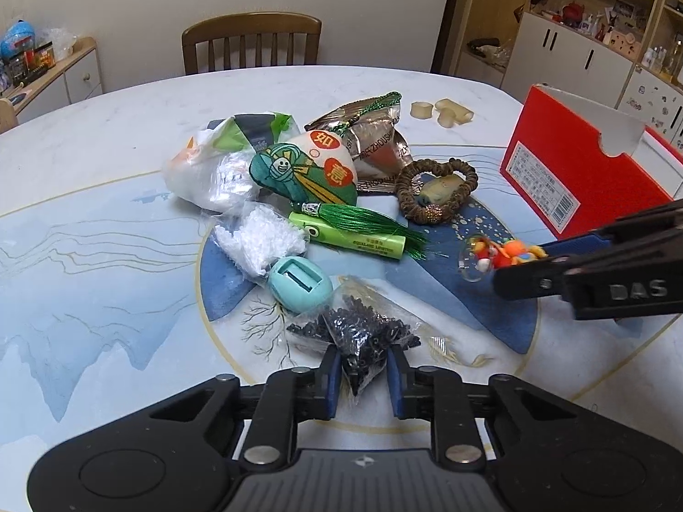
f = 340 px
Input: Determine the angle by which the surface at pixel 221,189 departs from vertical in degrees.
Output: 48
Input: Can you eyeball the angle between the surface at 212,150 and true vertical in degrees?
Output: 27
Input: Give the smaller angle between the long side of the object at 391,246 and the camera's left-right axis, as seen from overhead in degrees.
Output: 13
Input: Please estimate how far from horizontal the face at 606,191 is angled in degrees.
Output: 90
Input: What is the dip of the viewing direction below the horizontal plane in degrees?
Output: 47
